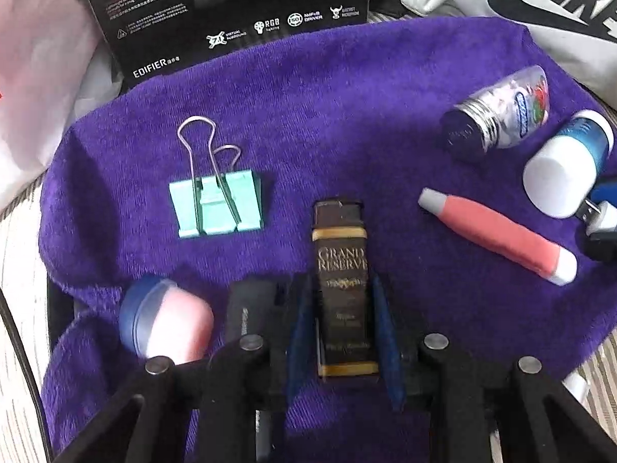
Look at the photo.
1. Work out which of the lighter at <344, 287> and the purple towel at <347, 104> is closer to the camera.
the lighter
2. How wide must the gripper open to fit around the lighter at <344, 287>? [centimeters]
roughly 2.1 cm
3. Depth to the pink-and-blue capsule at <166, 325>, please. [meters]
roughly 0.100 m
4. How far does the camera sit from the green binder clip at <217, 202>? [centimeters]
roughly 13.3 cm
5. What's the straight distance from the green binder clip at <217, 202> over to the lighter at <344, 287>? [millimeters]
roughly 67 mm
